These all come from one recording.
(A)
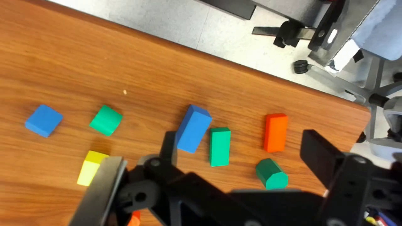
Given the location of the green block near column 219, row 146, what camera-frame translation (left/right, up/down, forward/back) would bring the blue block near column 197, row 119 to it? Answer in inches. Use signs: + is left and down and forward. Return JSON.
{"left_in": -1.3, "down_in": 1.7, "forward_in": 1.6}
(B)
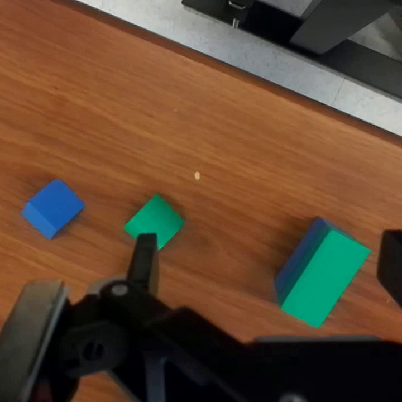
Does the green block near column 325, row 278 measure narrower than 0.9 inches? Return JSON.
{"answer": false}
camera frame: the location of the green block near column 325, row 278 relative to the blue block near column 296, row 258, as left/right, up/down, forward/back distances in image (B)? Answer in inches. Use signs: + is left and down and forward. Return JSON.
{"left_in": -0.5, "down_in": 0.4, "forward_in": -1.0}
